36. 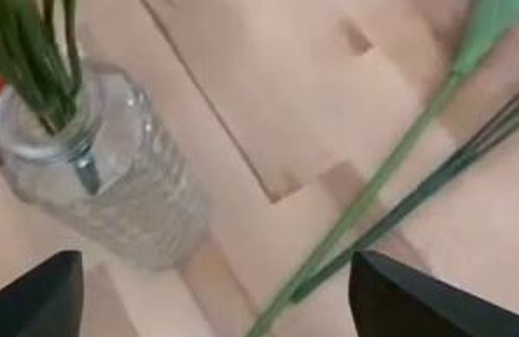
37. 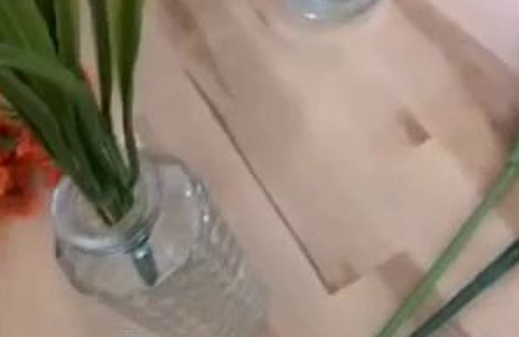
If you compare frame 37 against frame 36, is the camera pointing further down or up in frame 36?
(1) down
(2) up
1
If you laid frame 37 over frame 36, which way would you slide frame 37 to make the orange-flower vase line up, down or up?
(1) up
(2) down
1
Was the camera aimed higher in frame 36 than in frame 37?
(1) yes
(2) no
2
